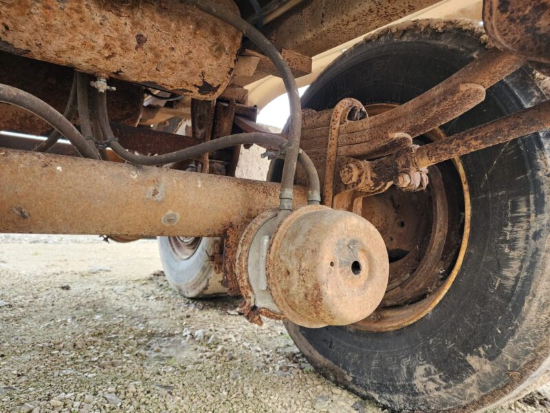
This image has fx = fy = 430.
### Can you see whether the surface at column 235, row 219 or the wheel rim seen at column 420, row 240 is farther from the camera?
The wheel rim seen at column 420, row 240.

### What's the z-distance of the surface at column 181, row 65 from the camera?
106.0 centimetres.

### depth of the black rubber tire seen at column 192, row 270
213.4 centimetres.

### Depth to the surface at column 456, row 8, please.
171.4 centimetres.

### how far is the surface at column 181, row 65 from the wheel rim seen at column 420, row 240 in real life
80.5 centimetres.

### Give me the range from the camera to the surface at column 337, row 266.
82.8 centimetres.

